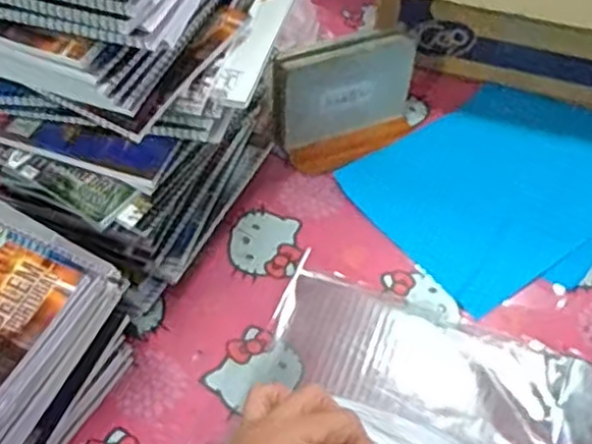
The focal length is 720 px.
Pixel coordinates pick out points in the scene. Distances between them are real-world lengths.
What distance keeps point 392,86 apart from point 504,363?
0.325 meters

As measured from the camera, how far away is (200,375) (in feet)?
2.078

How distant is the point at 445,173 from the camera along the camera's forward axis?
78.9cm

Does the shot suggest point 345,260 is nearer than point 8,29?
No

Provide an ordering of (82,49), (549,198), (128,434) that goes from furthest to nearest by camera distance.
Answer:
(549,198) → (128,434) → (82,49)

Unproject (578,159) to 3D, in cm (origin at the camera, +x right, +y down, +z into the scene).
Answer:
(30.9, -6.9, 80.7)

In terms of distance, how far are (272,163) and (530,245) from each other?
277 mm

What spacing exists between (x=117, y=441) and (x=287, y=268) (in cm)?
22.6

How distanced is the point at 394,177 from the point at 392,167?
14mm

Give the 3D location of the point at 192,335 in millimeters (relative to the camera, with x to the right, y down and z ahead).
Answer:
(-96, 104, 658)

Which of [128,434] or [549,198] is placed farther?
[549,198]

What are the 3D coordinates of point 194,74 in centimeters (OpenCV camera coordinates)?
(-7.7, -11.1, 54.2)

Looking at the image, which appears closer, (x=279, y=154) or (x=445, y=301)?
(x=445, y=301)

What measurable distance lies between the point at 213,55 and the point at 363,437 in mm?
320

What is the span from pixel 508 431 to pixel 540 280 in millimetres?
163

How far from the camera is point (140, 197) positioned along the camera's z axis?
0.561 meters

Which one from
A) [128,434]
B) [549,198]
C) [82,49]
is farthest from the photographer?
[549,198]

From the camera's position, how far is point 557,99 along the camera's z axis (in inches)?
33.74

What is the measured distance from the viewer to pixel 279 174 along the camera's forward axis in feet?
2.547

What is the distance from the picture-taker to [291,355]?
2.100 feet

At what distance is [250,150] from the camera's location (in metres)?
0.743

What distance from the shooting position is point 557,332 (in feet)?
2.175

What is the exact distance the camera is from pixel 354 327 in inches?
25.92
